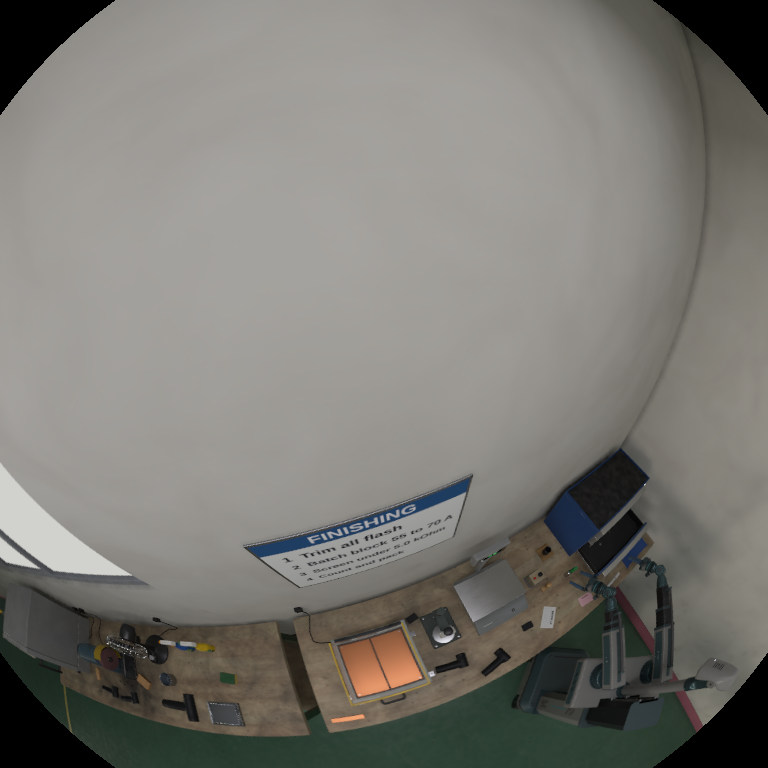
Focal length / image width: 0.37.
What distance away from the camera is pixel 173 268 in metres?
0.234

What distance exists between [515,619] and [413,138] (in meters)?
1.794

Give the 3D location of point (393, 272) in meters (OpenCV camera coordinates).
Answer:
(0.012, -0.139, 0.334)

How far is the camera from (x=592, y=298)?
49.5 centimetres

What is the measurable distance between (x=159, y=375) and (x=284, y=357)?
179 millimetres

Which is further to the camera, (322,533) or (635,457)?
(635,457)

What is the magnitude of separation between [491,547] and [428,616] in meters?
0.529

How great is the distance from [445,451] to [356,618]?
1212 millimetres

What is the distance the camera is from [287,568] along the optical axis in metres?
0.683

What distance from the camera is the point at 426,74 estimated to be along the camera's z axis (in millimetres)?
187

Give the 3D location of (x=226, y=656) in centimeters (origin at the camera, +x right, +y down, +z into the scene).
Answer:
(-85.4, 147.8, 83.8)

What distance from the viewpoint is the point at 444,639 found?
94.5cm

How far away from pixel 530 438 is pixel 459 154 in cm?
71.0

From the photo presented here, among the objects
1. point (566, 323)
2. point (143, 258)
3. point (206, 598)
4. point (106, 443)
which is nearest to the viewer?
point (143, 258)

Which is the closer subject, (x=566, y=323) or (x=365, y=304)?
(x=365, y=304)

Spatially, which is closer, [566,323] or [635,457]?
[566,323]

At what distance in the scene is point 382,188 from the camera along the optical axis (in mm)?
269

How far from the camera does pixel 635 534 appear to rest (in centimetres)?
106.5

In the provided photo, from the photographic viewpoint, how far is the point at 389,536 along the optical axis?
2.427 ft

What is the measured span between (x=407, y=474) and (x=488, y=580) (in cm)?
107.3

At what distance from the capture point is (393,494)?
617 millimetres

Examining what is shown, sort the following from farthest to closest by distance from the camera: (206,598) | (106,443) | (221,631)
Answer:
(221,631) → (206,598) → (106,443)

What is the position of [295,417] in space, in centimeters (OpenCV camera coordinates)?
(-13.2, 5.0, 40.5)
